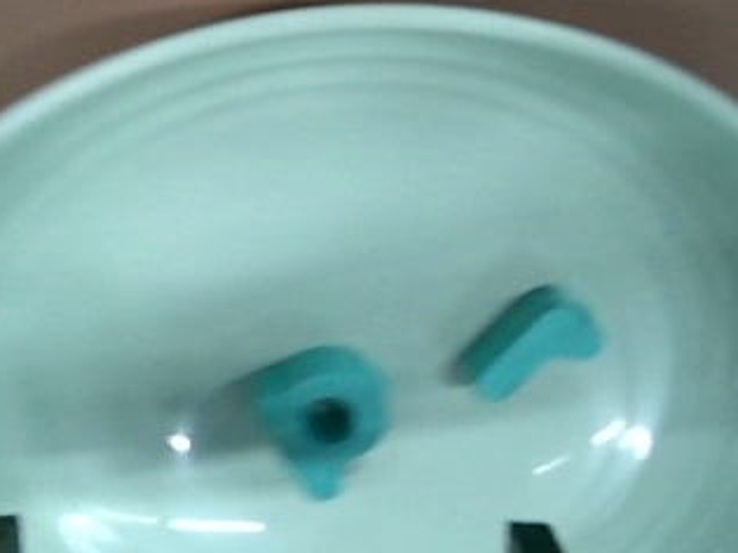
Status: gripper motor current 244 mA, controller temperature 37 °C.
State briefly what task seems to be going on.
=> The gripper seems to be picking up small teal pieces from a plate or placing them on it.
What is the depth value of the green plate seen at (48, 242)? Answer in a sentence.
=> It's about 15.8 cm away.
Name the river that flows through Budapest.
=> The Danube flows through Budapest.
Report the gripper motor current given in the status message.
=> The gripper motor current is 244 mA.
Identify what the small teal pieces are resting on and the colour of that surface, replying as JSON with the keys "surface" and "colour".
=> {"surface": "plate", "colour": "pale mint green"}
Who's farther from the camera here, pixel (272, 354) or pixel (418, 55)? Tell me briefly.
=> Pixel (272, 354), I'd say.
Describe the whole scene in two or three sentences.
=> Two small teal pieces sit on a glossy, pale mint-green plate with a raised rim, against a brown background. One piece is rounded with a hole in it and a short tail, and the other is a short bar with a bent end. The image is a little blurry, with bright reflections on the plate and dark tips at the bottom edge that are probably the gripper's.
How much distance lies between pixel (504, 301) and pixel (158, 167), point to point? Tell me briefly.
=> Best guess: 7.1 cm.
